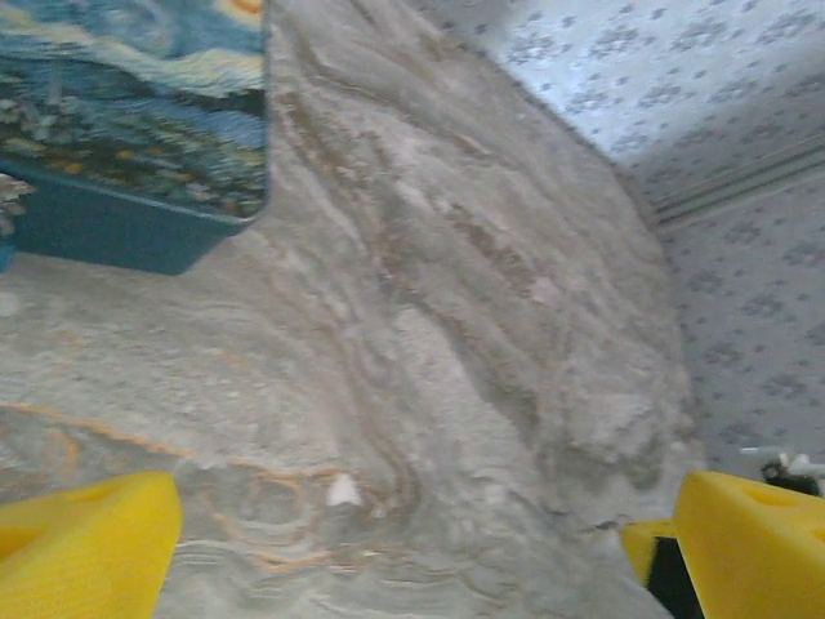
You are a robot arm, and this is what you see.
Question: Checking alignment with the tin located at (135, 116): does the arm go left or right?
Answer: Left

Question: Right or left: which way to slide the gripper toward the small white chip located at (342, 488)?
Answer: Left

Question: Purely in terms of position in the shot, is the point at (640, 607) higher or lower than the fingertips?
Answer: Lower

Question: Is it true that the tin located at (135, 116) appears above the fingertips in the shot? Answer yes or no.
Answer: Yes

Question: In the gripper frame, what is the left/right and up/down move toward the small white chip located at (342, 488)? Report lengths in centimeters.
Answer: 4 centimeters left, then 14 centimeters down

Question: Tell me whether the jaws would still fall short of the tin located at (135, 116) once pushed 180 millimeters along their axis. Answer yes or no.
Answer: No

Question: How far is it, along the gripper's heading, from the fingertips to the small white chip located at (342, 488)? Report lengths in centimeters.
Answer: Approx. 14 centimeters

